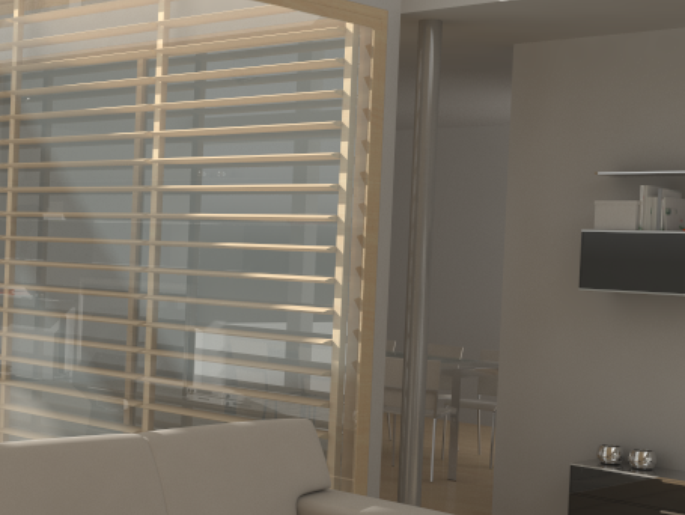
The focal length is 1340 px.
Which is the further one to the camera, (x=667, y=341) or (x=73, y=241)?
(x=667, y=341)

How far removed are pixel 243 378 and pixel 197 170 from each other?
972 millimetres

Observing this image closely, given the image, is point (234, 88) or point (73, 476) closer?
point (73, 476)

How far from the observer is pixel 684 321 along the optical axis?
275 inches

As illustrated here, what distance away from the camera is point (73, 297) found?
5.23m

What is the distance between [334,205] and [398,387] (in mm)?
2876

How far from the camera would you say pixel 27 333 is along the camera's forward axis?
16.6 ft

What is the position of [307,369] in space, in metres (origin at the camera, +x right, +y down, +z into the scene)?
(-0.17, 0.53, 6.34)

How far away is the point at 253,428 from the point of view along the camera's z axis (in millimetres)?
4902

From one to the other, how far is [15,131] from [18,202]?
0.27 metres

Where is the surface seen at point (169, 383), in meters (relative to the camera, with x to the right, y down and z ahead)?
(-0.74, 0.54, 5.65)

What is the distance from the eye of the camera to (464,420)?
12.4 m

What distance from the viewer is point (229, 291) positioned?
5918 millimetres

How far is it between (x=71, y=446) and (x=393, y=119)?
10.1 feet

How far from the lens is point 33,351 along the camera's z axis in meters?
5.09

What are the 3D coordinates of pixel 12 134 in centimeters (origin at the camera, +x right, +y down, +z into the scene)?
(-125, -47, 498)

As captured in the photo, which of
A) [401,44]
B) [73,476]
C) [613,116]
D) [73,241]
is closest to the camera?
[73,476]

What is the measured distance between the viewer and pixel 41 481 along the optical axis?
13.4ft

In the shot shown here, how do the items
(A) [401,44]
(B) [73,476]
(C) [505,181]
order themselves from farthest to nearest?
(C) [505,181], (A) [401,44], (B) [73,476]

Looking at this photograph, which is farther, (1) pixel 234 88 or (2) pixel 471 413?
(2) pixel 471 413

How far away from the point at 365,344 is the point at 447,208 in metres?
6.04

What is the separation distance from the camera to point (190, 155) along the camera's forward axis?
571cm

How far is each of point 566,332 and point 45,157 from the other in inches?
133
